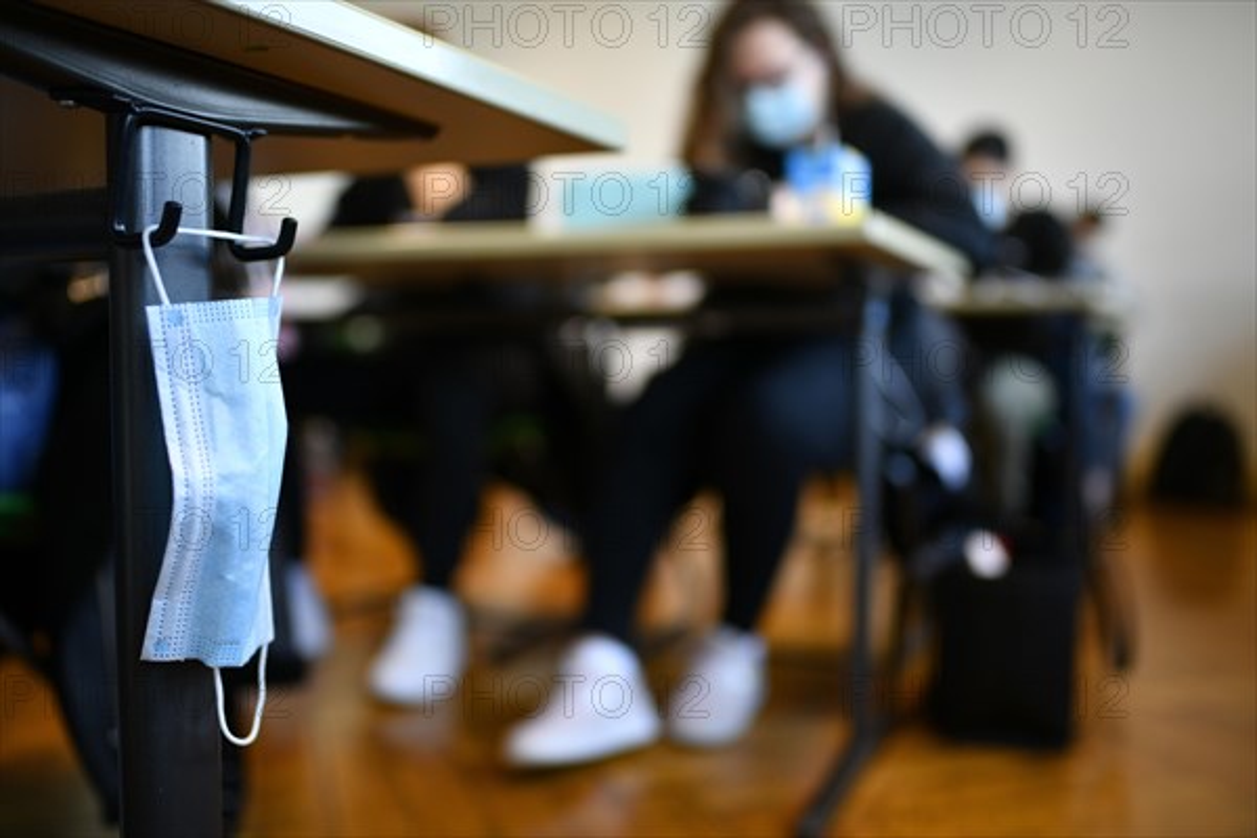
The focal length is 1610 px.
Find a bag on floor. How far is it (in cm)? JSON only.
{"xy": [1008, 650], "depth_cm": 218.5}
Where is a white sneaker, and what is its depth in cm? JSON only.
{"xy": [589, 709], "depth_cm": 207.1}
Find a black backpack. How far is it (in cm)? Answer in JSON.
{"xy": [1201, 459], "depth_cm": 484.1}
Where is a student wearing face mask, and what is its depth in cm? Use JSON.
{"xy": [987, 174], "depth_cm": 393.6}
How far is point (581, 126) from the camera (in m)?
1.630
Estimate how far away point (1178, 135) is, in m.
4.829
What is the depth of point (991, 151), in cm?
438.6
